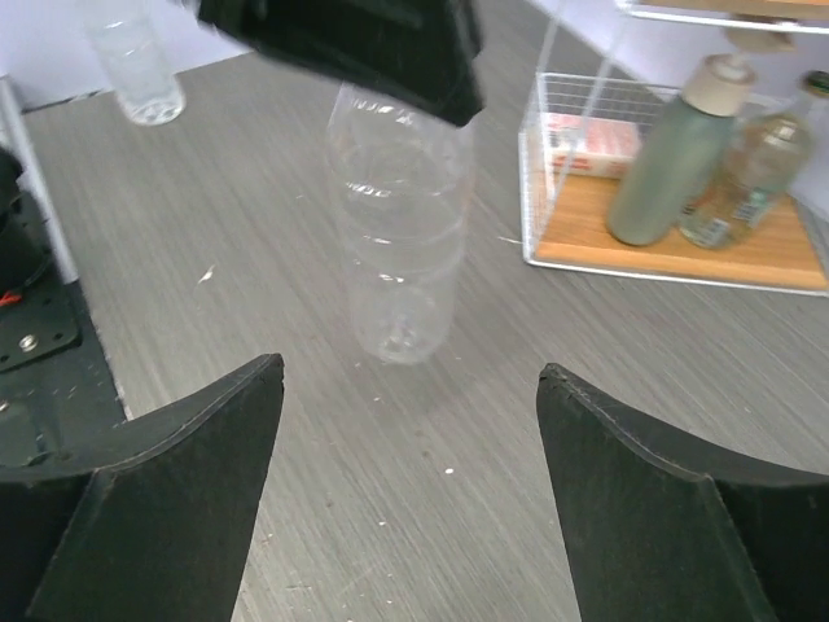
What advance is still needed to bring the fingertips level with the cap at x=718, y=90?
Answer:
I'd say 287 millimetres.
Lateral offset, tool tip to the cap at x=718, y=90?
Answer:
228 millimetres right to line up with the cap at x=718, y=90.
